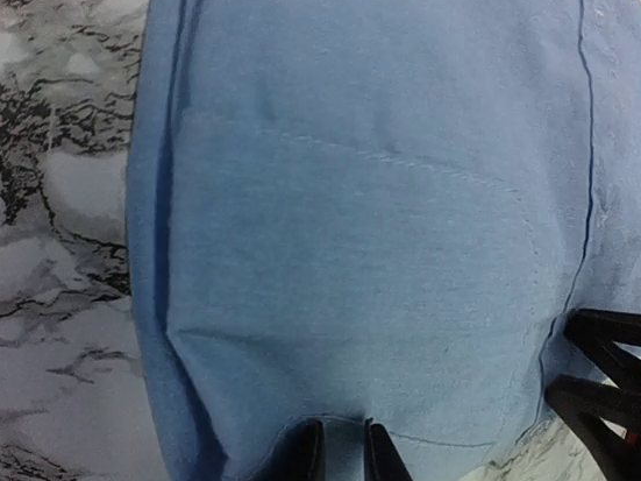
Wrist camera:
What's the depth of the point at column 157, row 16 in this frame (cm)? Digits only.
8.0
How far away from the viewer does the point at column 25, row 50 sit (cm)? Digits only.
6.6
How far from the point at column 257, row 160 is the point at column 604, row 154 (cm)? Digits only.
20.3
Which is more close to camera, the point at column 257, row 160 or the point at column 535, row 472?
point at column 257, row 160
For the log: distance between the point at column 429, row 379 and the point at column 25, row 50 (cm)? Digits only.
14.7
